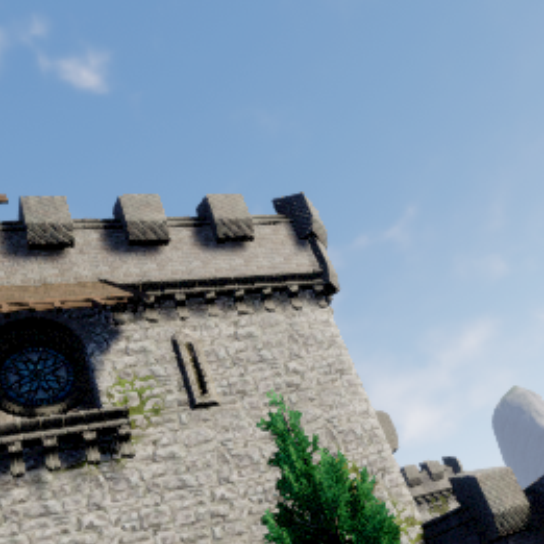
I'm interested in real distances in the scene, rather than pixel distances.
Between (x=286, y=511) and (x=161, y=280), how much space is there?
12327 mm

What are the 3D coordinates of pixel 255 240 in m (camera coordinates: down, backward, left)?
(-0.91, -23.95, 0.55)

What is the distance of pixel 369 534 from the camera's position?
870 cm

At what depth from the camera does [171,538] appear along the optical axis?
53.8ft

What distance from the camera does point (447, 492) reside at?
56648 millimetres

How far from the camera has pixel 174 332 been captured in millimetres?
20828

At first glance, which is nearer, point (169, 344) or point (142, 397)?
point (142, 397)

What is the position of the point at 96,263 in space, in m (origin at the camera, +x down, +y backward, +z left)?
(-0.09, -21.29, 5.40)

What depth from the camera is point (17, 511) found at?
52.2 feet

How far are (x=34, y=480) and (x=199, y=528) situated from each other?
4349 millimetres

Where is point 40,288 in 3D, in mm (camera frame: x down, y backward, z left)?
(638, -19842, 6683)

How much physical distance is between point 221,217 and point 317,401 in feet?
23.7

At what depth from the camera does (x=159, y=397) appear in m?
19.1

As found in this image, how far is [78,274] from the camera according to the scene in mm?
20828

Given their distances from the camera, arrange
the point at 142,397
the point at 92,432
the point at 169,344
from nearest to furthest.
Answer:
the point at 92,432 → the point at 142,397 → the point at 169,344

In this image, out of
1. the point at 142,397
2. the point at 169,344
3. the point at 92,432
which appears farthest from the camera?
the point at 169,344

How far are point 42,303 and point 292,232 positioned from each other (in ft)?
30.3

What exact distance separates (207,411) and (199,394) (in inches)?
21.8

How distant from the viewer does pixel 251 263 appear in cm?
2315

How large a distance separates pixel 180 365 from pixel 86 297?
3.32 meters

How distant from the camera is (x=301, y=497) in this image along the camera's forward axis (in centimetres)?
958
